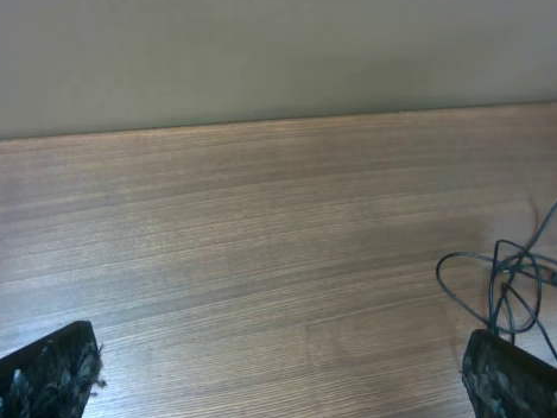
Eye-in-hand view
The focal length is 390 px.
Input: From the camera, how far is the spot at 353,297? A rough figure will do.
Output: 44 cm or so.
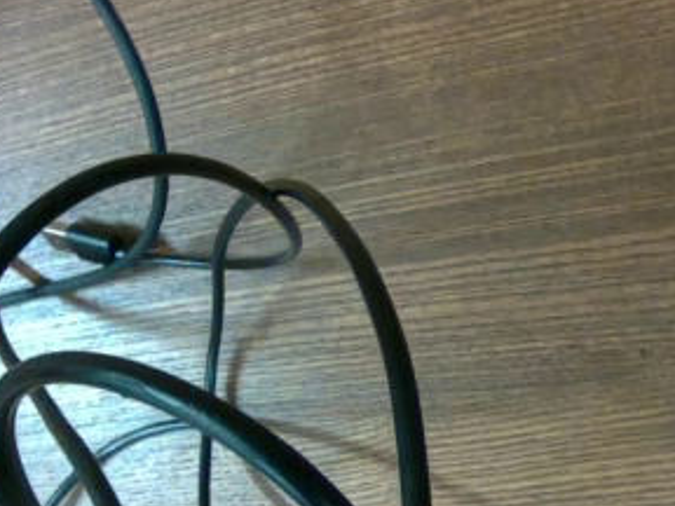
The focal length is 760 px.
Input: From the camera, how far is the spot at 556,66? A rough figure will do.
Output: 22 cm or so.
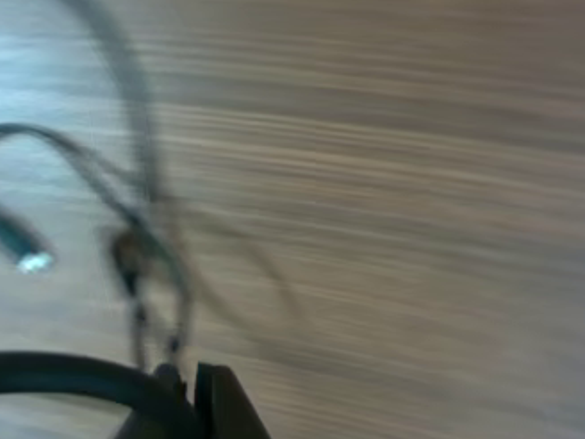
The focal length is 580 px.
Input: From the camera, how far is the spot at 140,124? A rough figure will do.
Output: 24 cm or so.
